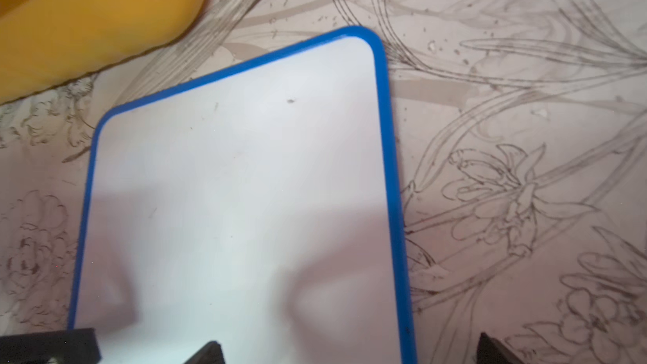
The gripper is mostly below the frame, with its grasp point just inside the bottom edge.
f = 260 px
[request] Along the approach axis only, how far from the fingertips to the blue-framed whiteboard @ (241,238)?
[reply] 0.056 meters from the fingertips.
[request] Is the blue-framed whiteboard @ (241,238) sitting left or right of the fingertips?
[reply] The answer is left.
